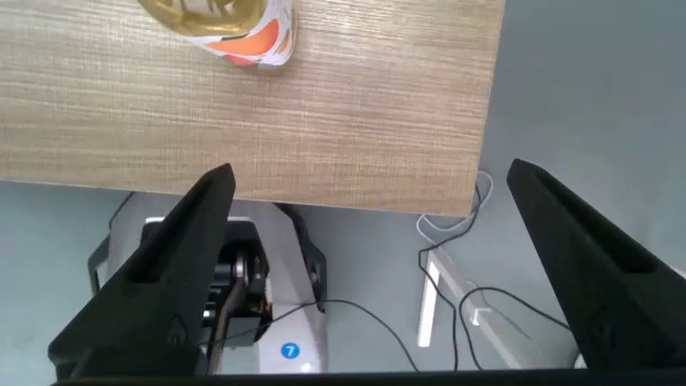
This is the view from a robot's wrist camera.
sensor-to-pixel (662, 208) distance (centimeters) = 111.3
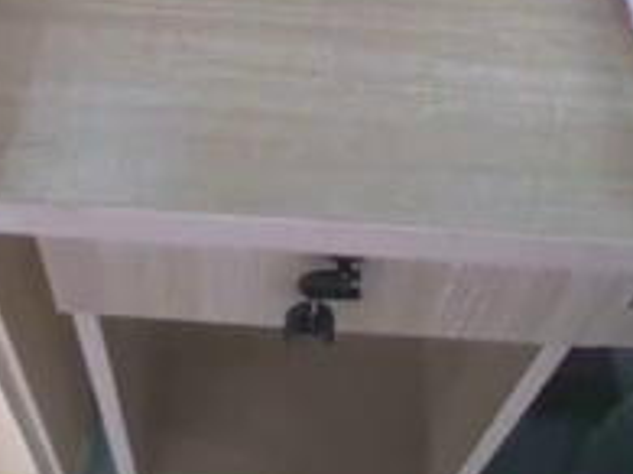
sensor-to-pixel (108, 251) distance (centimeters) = 50.4
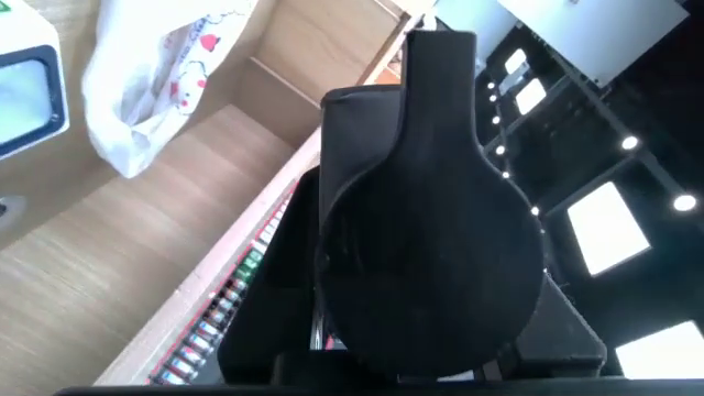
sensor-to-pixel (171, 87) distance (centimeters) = 56.7
